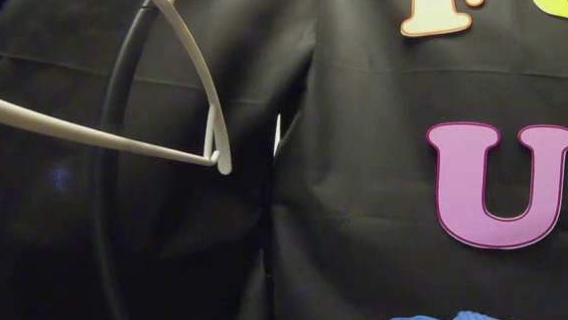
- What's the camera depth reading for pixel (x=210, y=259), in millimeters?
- Pixel (x=210, y=259) is at a depth of 514 mm.
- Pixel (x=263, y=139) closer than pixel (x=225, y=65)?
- no
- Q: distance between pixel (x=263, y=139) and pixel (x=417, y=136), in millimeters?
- Between pixel (x=263, y=139) and pixel (x=417, y=136), the distance is 306 mm.
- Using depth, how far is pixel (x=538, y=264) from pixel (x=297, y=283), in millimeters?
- In the real scene, pixel (x=538, y=264) and pixel (x=297, y=283) are separated by 494 mm, point to point.
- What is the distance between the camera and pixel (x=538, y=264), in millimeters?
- In this image, the depth of pixel (x=538, y=264) is roughly 421 mm.
